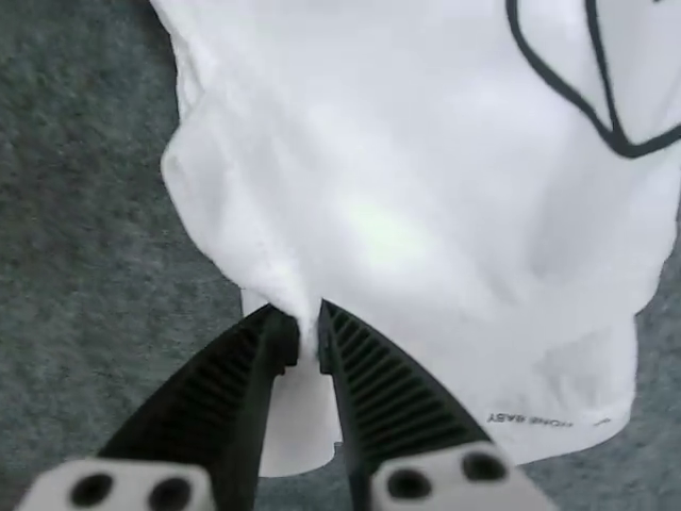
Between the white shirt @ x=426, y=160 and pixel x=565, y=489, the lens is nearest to the white shirt @ x=426, y=160.
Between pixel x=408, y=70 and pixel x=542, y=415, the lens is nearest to pixel x=408, y=70.
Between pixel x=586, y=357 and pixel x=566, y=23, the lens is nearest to pixel x=566, y=23.
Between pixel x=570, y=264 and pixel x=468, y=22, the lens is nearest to pixel x=468, y=22.
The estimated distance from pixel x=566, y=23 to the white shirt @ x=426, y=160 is 1.9 inches.
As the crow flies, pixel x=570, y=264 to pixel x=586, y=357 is 1.3 inches.
